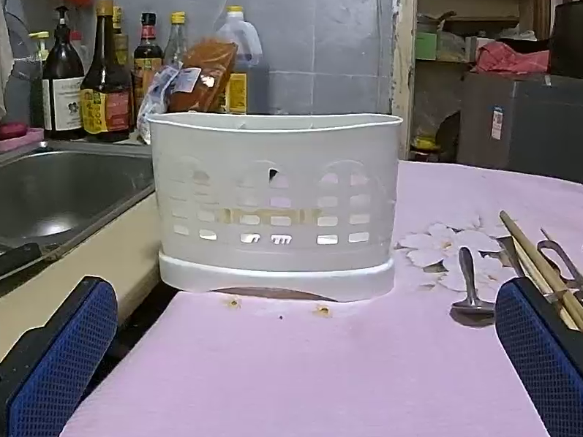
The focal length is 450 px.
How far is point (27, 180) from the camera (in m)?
0.683
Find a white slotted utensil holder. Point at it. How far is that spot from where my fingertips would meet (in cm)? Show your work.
Where the fingertips would meet: at (300, 270), depth ≈ 13.1 cm
White slotted utensil holder: at (275, 205), depth ≈ 30.4 cm
Forward = object depth - fingertip depth = 30.4 - 13.1 = 17.3 cm
Right of the fingertips ≈ -1.7 cm
Down from the fingertips ≈ 0.1 cm
Distance = √(forward² + right² + down²) = √(17.3² + (-1.7)² + 0.1²) = 17.4 cm
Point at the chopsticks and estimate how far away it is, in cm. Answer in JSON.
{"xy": [548, 274], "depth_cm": 33.4}
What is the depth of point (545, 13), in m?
1.845
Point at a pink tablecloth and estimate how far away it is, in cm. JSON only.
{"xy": [299, 427], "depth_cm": 19.5}
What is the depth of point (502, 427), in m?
0.183
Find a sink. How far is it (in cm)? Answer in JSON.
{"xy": [35, 189], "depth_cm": 69.4}
